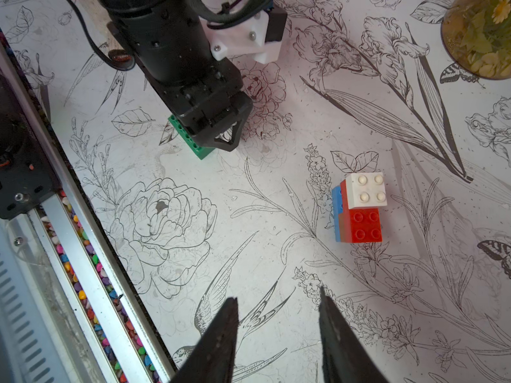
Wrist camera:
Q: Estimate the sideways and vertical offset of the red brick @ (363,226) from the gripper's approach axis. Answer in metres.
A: 0.086 to the right, 0.044 down
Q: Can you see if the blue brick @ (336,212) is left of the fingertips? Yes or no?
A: no
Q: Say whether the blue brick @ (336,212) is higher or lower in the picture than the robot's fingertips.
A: higher
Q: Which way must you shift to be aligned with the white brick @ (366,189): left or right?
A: right
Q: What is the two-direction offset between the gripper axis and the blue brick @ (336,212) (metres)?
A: 0.070 to the right, 0.057 down
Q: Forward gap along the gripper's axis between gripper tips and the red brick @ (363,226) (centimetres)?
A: 12.0
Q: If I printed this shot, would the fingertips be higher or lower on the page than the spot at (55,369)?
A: higher
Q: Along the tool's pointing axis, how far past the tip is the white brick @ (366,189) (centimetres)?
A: 12.5
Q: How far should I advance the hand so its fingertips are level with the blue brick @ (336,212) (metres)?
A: 0.164
